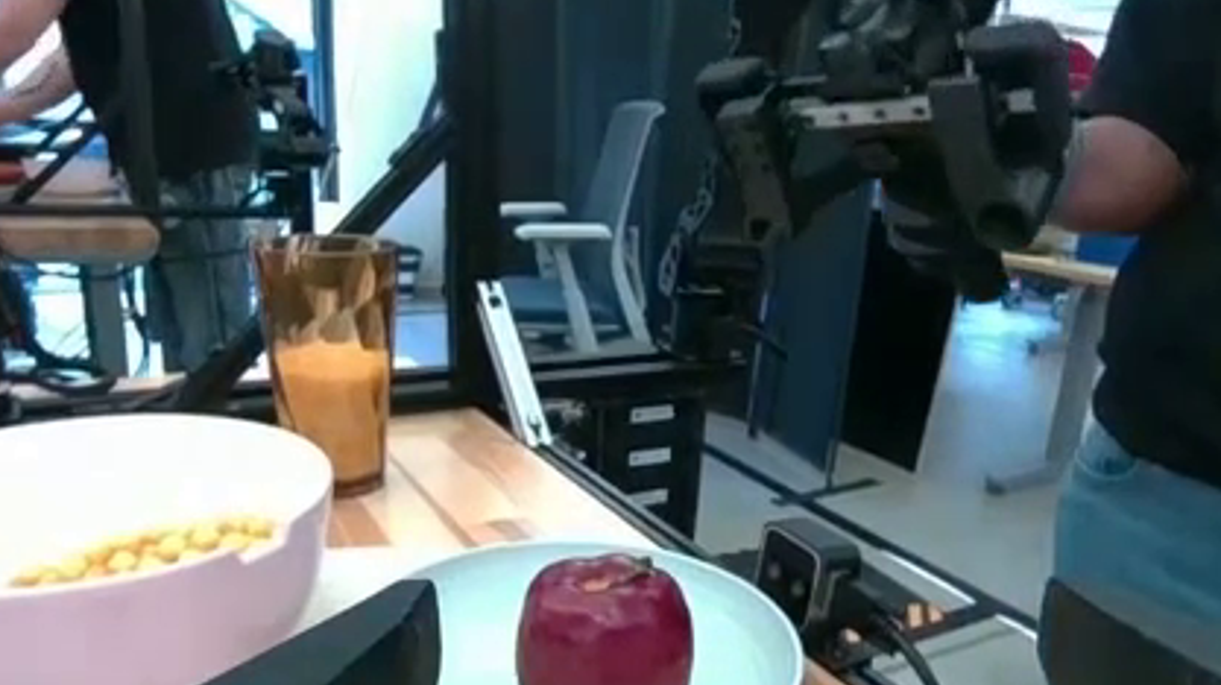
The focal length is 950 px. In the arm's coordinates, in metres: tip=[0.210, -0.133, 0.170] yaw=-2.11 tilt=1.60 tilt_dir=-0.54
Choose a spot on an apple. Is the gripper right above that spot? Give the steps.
Apple: pixel (604, 627)
Where the gripper would land: below the picture
Error right in the picture ≈ -0.020 m
Error up in the picture ≈ 0.193 m
Picture right, in the arm's axes = (cos(yaw), sin(yaw)) = (cos(-2.11), sin(-2.11)) = (-0.513, -0.858)
Picture up, in the arm's axes = (-sin(yaw), cos(yaw)) = (0.858, -0.513)
Move = error right × picture right + error up × picture up = -0.020 × (-0.513, -0.858) + 0.193 × (0.858, -0.513) = (0.176, -0.082) m
New position = tip + move = (0.210, -0.133) + (0.176, -0.082) = (0.386, -0.215) m
Length of the move = √(0.176² + (-0.082)²) = 0.194 m
Lined up (within 0.02 m)? 0.194 ≥ 0.02, so no
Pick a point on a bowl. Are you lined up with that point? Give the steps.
Bowl: pixel (19, 665)
Where the gripper would land: below the picture
Error right in the picture ≈ -0.211 m
Error up in the picture ≈ 0.174 m
Picture right, in the arm's axes = (cos(yaw), sin(yaw)) = (cos(-2.11), sin(-2.11)) = (-0.513, -0.858)
Picture up, in the arm's axes = (-sin(yaw), cos(yaw)) = (0.858, -0.513)
Move = error right × picture right + error up × picture up = -0.211 × (-0.513, -0.858) + 0.174 × (0.858, -0.513) = (0.258, 0.092) m
New position = tip + move = (0.210, -0.133) + (0.258, 0.092) = (0.468, -0.041) m
Length of the move = √(0.258² + 0.092²) = 0.274 m
Lined up (within 0.02 m)? 0.274 ≥ 0.02, so no
